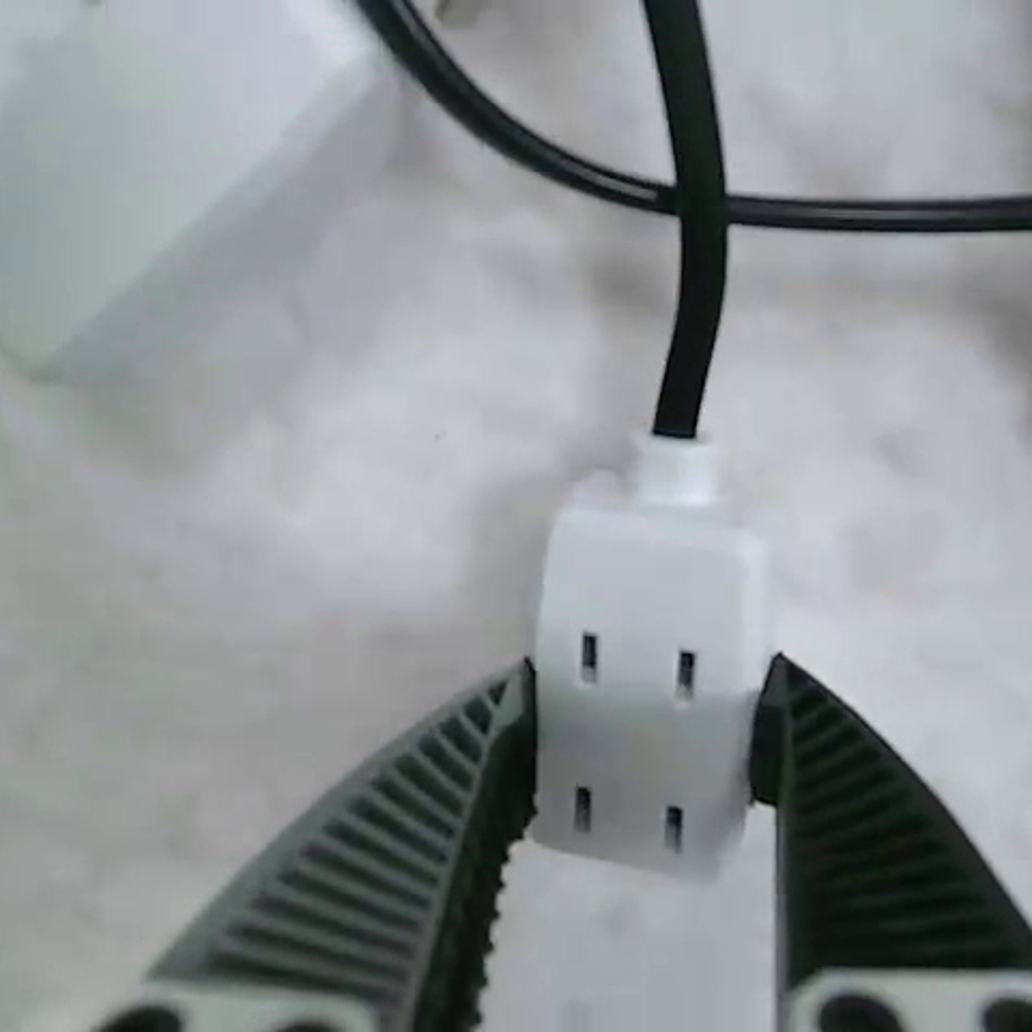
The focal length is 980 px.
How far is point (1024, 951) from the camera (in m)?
0.082
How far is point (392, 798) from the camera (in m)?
0.098
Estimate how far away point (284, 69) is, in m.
0.092
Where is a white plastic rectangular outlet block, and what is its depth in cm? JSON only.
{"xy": [652, 579], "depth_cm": 10.7}
